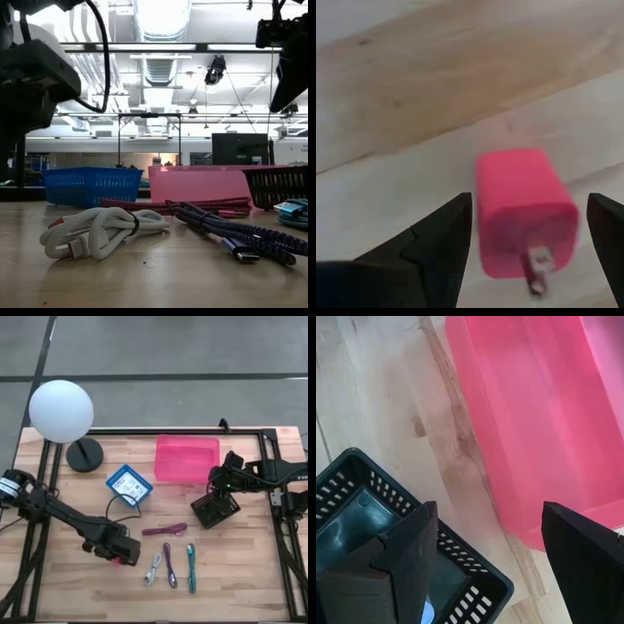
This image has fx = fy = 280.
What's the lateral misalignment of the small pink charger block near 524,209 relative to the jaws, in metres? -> Left by 0.004 m.
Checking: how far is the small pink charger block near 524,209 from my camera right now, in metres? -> 0.086 m.
